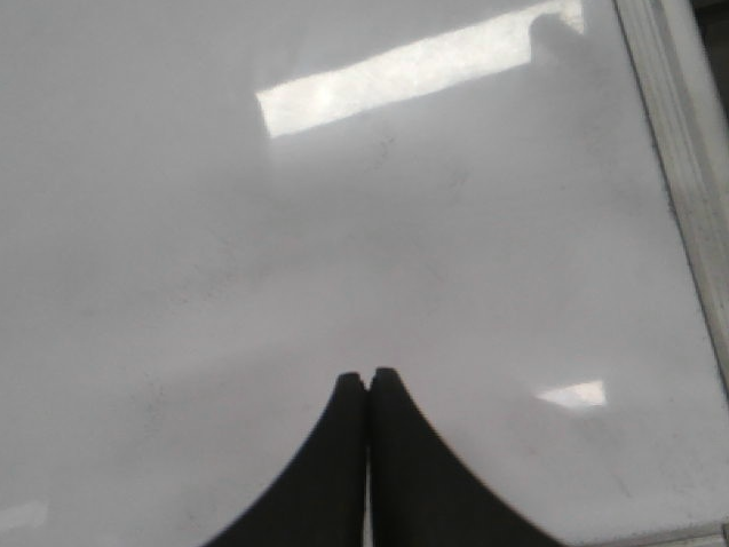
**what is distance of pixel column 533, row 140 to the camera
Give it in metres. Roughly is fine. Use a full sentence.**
Pixel column 533, row 140 is at a depth of 0.18 m.

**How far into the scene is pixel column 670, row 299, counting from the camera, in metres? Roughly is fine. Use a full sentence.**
The z-distance from the camera to pixel column 670, row 299 is 0.17 m.

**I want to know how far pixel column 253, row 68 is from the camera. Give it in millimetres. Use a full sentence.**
In camera coordinates, pixel column 253, row 68 has a depth of 199 mm.

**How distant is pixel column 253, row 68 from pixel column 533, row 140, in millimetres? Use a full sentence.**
The segment joining pixel column 533, row 140 and pixel column 253, row 68 has a length of 101 mm.

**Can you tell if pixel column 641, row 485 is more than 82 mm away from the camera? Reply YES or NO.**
YES

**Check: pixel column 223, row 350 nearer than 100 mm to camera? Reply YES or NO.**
NO

